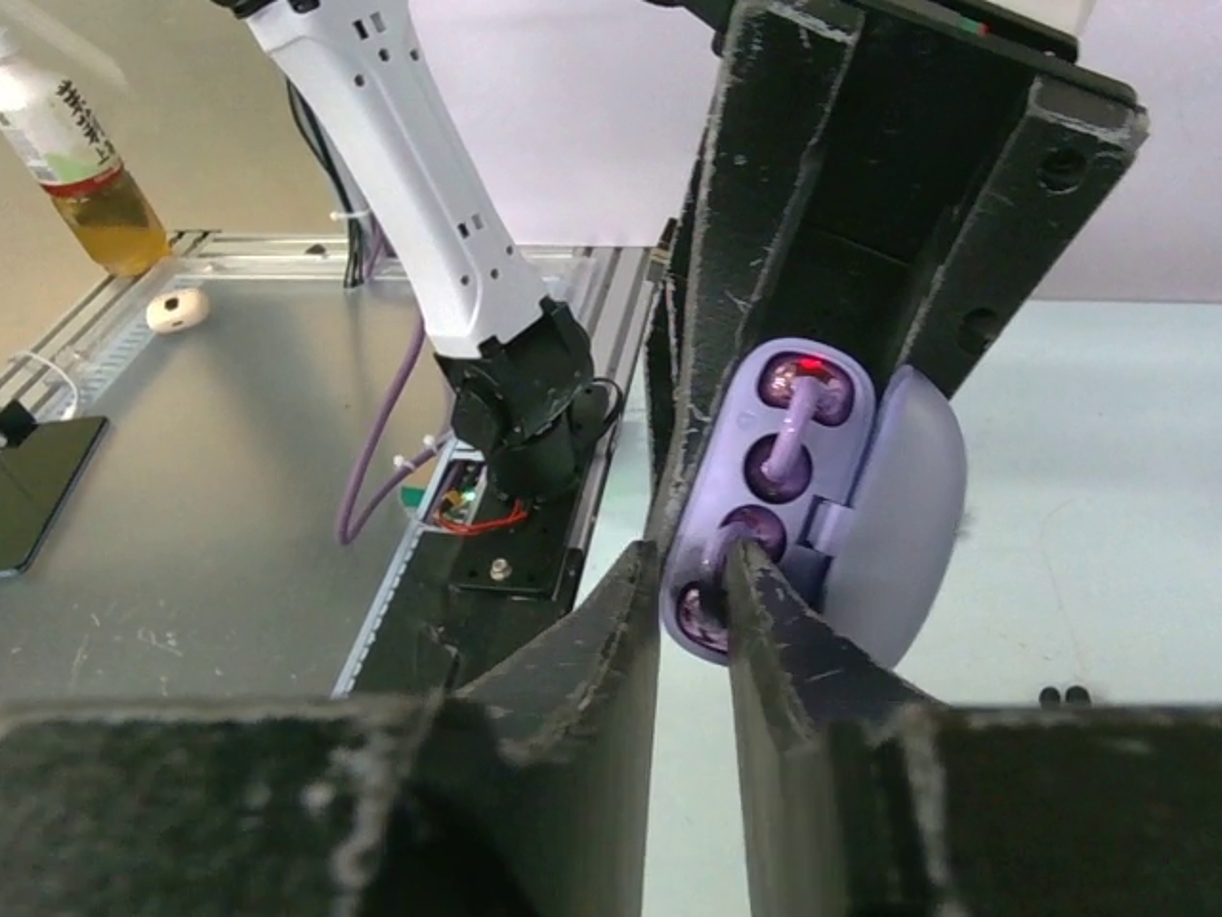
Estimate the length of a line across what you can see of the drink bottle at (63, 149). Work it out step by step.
Physical size ≈ 7.8 cm
Opposite edges: (31, 173), (101, 122)
Size in pixels = sqrt((101 - 31)^2 + (173 - 122)^2) = 87 px
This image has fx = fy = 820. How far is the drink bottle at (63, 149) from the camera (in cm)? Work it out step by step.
Distance from the camera = focal length * physical size / size in pixels = 820 * 7.8 / 87 = 73.5 cm
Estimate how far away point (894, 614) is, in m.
0.13
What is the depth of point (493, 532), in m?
0.57
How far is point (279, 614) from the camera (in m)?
0.54
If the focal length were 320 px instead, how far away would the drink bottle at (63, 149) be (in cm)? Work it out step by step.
Distance from the camera = focal length * physical size / size in pixels = 320 * 7.8 / 87 = 28.7 cm
